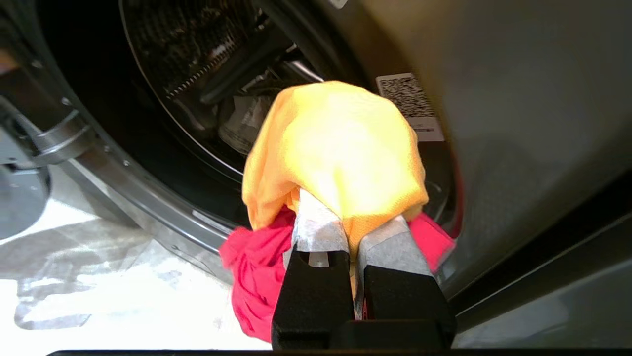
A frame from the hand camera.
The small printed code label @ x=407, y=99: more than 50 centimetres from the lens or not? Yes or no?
No.
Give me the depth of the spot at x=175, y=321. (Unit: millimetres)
Roughly 784 millimetres.
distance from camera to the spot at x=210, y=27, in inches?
Roughly 24.2 inches.
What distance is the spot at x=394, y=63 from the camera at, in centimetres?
Roughly 19.3 centimetres.
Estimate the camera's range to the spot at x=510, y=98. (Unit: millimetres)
Roughly 161 millimetres.
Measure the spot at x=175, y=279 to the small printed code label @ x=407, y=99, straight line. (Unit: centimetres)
Roughly 83.5 centimetres.
